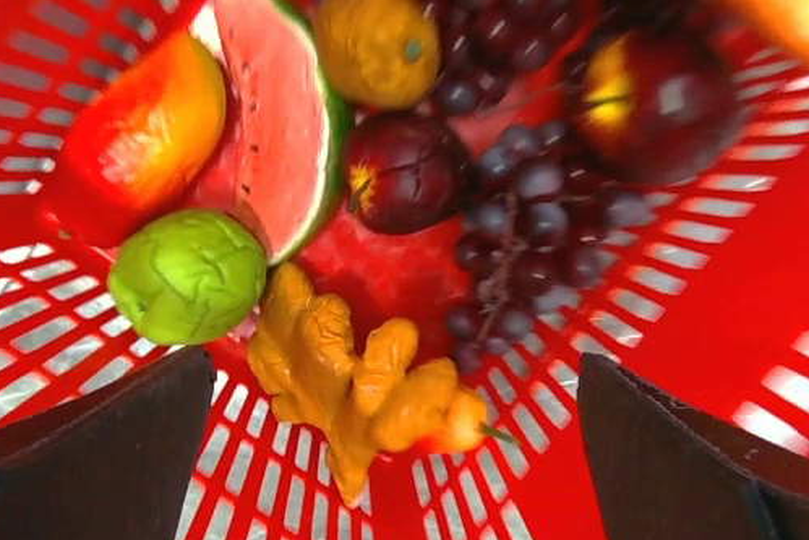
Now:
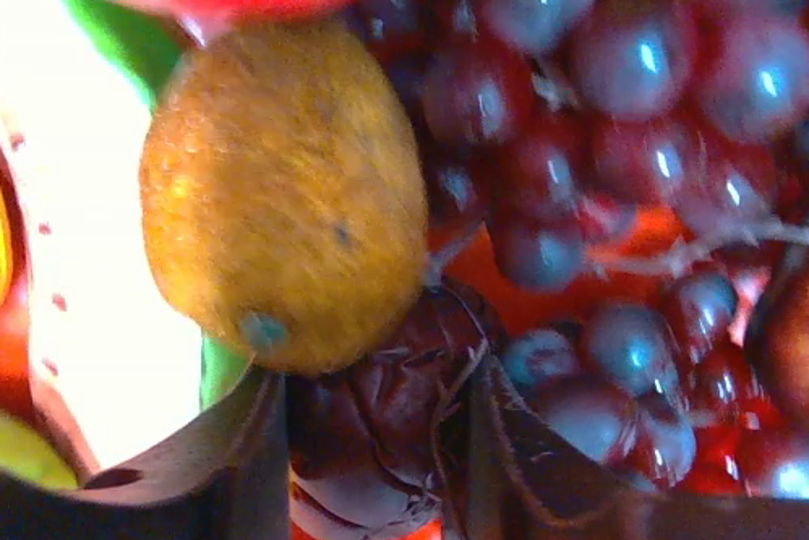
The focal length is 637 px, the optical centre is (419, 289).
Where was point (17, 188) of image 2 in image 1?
[240, 94]
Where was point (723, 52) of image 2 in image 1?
out of view
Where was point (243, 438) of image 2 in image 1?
on the gripper
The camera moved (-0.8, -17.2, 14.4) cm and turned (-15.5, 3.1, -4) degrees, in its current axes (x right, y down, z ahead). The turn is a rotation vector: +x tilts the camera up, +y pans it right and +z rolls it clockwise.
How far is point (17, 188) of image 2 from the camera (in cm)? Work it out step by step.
Same point in image 1: (240, 94)
Lens distortion: small
With the camera's turn undone = (240, 94) rotated by (15.5, -3.1, 4) degrees = (197, -139)
Parallax in y = -139 - 188 = -327 px
Pixels from centre = -139 - 289 = -428 px
Depth = (focal length * move down - pixels from centre * move ahead) / parallax = (637 * (-17.2) - (-428) * 14.4) / (-327) = (-10956.4 - (-6163.2)) / (-327) = -4793.2 / (-327) = 14.7 cm
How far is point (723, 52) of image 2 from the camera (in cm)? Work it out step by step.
Same point in image 1: out of view, so can't triangulate
Depth ≈ 10.1 cm
